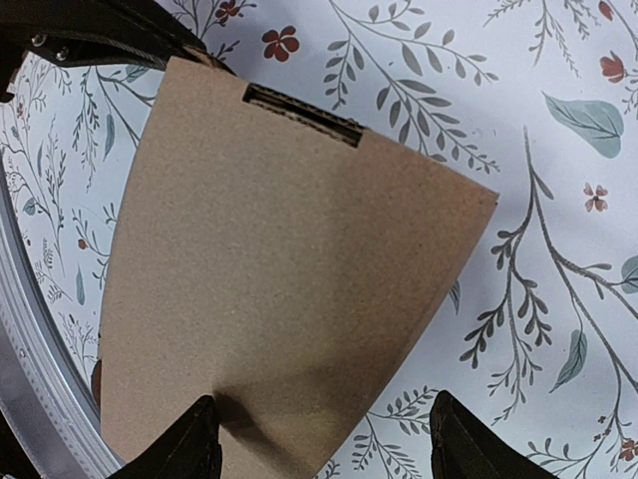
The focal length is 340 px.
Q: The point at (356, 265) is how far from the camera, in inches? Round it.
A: 3
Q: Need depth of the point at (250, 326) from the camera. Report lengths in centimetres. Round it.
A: 8
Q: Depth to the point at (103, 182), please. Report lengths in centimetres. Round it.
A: 17
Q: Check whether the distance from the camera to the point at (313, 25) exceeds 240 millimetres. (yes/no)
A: no
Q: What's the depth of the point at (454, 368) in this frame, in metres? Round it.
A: 0.12
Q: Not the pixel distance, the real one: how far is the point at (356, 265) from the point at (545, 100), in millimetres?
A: 90
